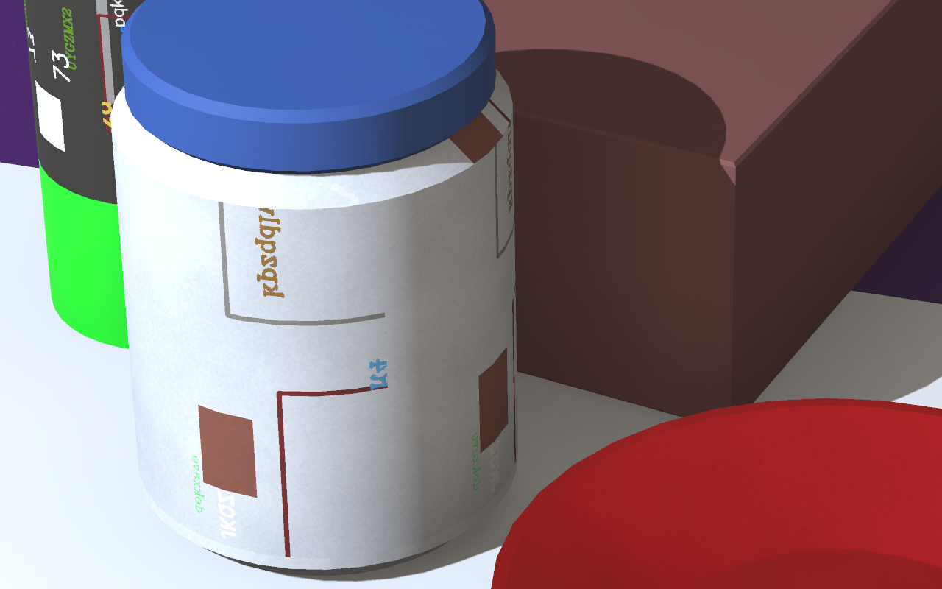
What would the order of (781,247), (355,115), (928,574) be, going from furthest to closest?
(781,247) → (928,574) → (355,115)

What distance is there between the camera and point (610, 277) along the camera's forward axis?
840mm

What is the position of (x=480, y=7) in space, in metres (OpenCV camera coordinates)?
(0.002, -0.061, 0.777)

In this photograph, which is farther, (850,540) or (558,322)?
(558,322)

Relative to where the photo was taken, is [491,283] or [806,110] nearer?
[491,283]

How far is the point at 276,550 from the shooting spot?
791 millimetres

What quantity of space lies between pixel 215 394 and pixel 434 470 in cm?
5.1

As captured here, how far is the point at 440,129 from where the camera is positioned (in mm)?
753

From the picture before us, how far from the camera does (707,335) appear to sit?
0.835 meters

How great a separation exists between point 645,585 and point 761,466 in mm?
44

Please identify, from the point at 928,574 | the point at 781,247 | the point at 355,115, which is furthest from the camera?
the point at 781,247

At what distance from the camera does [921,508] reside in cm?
80.1

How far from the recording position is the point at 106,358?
2.880 feet

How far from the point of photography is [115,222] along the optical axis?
0.863m

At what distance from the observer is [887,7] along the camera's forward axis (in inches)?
34.32

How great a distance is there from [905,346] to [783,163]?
68mm

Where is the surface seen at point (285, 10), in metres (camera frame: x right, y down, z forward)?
(-0.039, -0.060, 0.777)

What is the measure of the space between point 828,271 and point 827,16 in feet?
0.200

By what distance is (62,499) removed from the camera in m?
0.827

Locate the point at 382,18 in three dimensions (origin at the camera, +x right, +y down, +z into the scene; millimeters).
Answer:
(-19, -58, 773)

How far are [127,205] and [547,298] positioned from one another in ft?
0.399

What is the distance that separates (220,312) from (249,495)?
4.5 centimetres
